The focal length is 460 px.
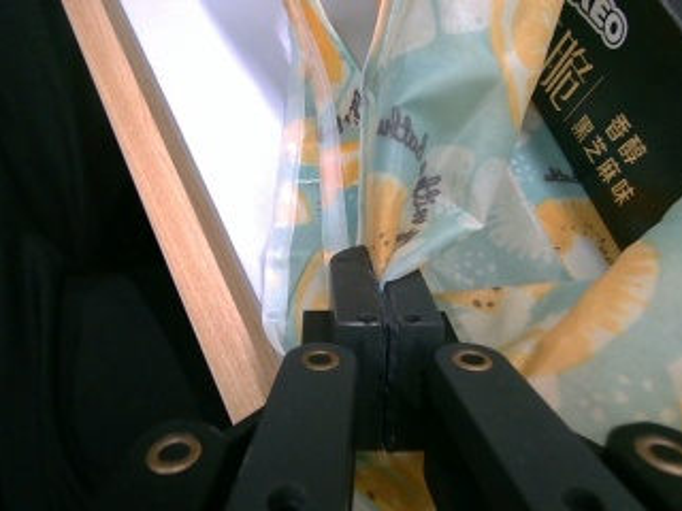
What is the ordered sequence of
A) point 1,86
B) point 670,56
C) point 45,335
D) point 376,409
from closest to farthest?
1. point 376,409
2. point 670,56
3. point 45,335
4. point 1,86

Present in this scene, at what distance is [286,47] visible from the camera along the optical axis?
173mm

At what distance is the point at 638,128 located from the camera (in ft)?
0.453

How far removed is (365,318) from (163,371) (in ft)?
0.508

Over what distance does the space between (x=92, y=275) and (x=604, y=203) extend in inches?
9.25

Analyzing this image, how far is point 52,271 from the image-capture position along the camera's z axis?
22.5 cm

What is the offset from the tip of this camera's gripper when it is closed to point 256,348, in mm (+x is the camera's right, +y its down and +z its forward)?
(-32, 22, 28)

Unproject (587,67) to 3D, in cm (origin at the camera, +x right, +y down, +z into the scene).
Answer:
(7.8, -6.0, 14.8)

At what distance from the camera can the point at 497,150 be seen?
98mm

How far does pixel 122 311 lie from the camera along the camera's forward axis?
21.9 centimetres

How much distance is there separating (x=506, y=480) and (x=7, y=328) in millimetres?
223

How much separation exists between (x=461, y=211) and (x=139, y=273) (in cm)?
19.2

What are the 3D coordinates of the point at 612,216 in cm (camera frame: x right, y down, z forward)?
(9.0, -1.3, 15.5)

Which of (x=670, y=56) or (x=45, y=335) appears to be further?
(x=45, y=335)

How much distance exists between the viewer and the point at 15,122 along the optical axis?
0.823 feet

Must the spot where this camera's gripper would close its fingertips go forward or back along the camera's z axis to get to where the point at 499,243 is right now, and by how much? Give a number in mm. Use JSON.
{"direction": "forward", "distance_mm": 43}

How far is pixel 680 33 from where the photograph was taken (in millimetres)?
121

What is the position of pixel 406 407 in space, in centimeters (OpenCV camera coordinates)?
(1.1, 2.7, 8.1)

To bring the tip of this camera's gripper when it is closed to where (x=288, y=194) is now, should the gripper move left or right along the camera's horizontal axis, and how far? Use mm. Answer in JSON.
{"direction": "left", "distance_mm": 23}

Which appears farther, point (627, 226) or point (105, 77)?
point (105, 77)

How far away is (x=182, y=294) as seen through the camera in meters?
0.150

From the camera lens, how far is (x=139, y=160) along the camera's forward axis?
0.542ft

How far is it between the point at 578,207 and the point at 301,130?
97 millimetres

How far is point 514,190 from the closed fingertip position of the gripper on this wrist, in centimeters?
7.8

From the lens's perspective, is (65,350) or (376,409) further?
(65,350)

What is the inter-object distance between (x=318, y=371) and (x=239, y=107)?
122mm

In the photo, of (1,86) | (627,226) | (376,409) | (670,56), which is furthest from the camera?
(1,86)
